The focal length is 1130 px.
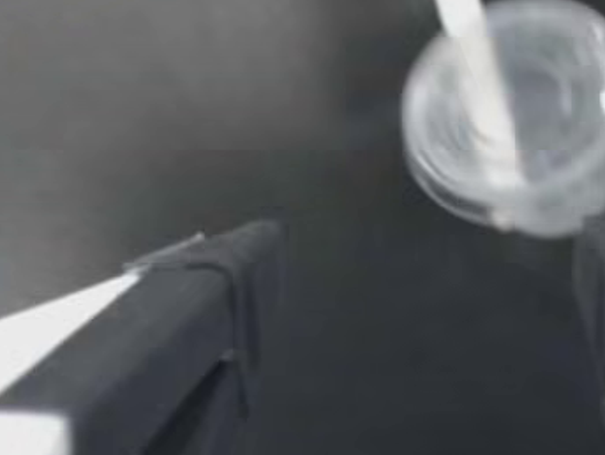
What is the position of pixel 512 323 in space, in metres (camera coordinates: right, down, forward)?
(0.041, 0.019, 0.219)

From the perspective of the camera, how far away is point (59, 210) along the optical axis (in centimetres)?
28.2

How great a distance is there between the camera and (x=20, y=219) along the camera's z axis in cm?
28.6

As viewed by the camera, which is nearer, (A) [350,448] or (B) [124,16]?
(A) [350,448]

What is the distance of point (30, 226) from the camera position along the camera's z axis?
0.931 feet

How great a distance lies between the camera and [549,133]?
9.17 inches

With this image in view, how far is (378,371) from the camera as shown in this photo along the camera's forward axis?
227 mm

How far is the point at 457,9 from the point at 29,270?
0.120 meters

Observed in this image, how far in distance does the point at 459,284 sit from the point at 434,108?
4.3 centimetres

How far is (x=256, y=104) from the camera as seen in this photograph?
0.271 m

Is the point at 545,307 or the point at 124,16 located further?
the point at 124,16

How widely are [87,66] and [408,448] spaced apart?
14.3 centimetres

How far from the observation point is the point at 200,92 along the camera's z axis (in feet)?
0.920

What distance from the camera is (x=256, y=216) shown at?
0.838ft

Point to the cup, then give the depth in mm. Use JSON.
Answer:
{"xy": [530, 117], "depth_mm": 236}

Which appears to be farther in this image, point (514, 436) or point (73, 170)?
point (73, 170)

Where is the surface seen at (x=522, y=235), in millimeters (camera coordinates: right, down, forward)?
(45, 2, 227)

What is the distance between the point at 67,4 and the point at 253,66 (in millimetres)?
69
